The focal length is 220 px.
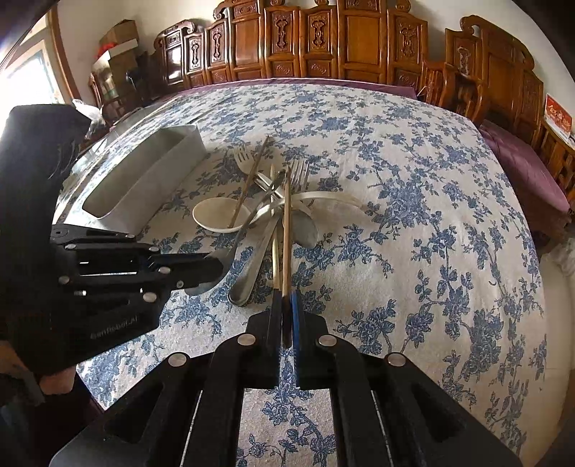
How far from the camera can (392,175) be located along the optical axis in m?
0.26

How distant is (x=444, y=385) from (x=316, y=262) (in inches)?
6.27

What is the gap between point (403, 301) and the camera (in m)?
0.16

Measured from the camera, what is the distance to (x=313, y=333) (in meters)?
0.09

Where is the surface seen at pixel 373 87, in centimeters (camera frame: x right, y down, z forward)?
(41.8, -74.1, 80.6)

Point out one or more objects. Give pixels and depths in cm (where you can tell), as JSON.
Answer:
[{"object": "metal fork", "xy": [300, 172], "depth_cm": 27.1}, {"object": "brown chopstick", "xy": [286, 223]}]

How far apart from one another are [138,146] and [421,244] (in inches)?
17.44

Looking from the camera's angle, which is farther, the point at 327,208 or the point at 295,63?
the point at 295,63

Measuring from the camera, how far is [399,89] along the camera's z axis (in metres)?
0.79

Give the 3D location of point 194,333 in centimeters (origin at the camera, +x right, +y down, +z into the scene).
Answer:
(-7.8, 7.8, 16.6)

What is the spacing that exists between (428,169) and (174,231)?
0.35 metres

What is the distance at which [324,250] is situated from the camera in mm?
201

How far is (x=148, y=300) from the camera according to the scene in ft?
0.29

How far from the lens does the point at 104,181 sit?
25.6 cm

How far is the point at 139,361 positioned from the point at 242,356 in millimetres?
161

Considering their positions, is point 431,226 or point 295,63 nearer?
point 431,226

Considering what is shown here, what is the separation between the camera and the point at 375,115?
369 millimetres

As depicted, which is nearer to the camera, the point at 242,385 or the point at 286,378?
the point at 242,385
